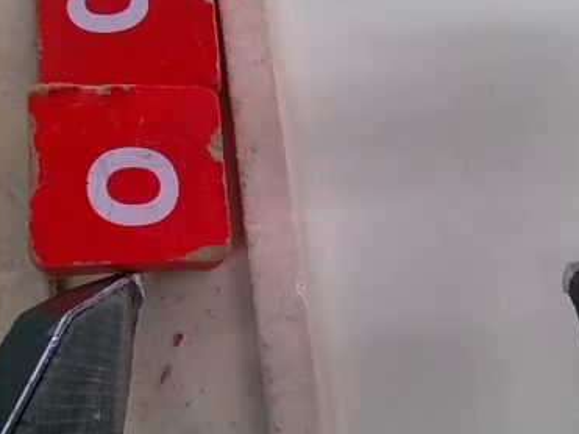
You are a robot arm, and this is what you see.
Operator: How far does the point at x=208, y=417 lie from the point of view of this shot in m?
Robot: 0.101 m.
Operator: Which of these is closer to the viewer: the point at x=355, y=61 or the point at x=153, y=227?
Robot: The point at x=153, y=227.
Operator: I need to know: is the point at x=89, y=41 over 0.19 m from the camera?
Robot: Nope.
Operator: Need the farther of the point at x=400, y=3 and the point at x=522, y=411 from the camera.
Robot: The point at x=400, y=3.
